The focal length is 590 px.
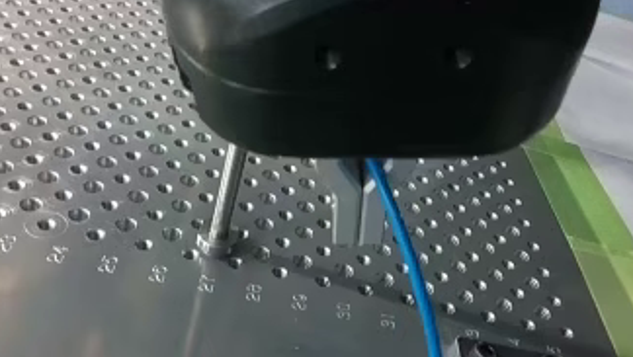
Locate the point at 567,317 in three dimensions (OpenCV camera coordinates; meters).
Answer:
(0.123, 0.068, 0.290)

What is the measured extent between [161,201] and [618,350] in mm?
227

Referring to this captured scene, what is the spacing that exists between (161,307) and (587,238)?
0.251 metres

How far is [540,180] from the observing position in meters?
0.390

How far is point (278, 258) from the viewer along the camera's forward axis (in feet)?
0.880

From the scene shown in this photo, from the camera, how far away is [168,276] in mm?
243

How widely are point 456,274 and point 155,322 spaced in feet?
0.485

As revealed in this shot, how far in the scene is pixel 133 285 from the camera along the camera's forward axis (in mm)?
234

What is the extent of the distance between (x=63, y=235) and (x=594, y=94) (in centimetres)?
49.1

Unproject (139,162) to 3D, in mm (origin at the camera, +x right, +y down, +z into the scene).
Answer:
(-88, -8, 296)

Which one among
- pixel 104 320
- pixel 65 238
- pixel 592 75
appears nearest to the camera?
pixel 104 320

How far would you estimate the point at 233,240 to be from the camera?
262 mm

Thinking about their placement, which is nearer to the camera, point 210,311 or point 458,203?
point 210,311

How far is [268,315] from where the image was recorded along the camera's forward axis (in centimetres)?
24.1

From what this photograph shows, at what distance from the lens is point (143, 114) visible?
12.95 inches

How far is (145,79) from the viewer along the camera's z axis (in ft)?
1.179

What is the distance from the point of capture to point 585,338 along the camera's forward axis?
0.281m

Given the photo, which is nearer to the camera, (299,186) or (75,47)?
(299,186)

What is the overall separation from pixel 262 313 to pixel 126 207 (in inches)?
3.21

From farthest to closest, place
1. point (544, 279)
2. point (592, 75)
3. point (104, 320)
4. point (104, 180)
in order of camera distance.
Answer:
point (592, 75)
point (544, 279)
point (104, 180)
point (104, 320)

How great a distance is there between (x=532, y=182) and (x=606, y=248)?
62 millimetres

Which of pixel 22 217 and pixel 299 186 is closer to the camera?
pixel 22 217

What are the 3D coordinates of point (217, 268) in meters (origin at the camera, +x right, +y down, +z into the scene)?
(-0.042, 0.039, 0.254)
